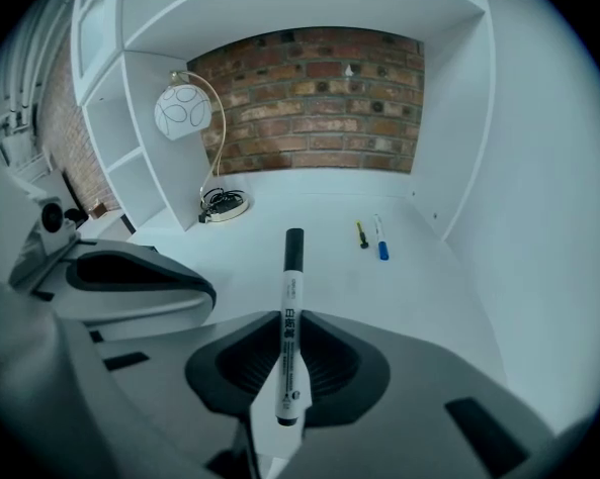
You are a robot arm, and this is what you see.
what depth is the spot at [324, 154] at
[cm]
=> 48.8 cm
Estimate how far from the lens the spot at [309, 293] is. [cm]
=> 23.3 cm
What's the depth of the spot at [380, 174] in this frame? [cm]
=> 43.7 cm
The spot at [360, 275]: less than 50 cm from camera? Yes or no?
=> yes
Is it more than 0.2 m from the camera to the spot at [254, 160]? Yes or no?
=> yes
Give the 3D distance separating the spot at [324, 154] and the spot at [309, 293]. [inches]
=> 18.3 in
